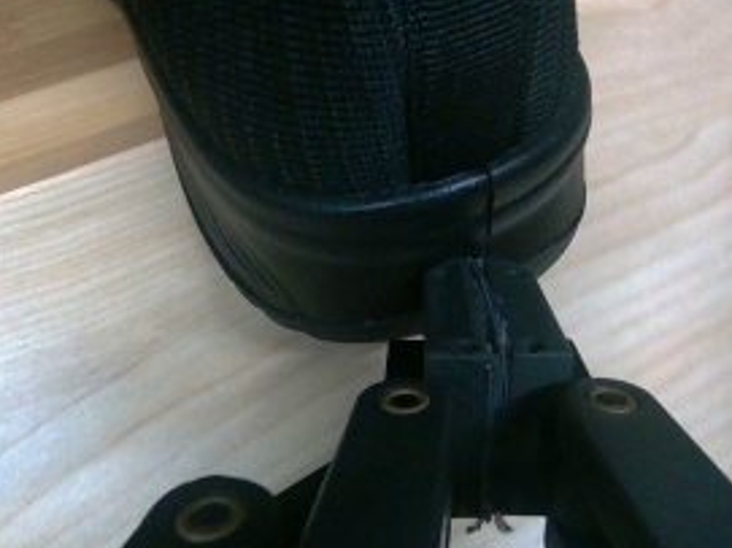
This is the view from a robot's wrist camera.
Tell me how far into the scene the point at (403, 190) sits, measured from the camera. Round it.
9 centimetres
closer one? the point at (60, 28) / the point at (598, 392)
the point at (598, 392)
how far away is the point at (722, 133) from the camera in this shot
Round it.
16 centimetres
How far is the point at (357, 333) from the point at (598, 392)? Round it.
5 centimetres
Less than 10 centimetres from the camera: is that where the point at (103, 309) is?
no
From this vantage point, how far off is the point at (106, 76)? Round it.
16 centimetres
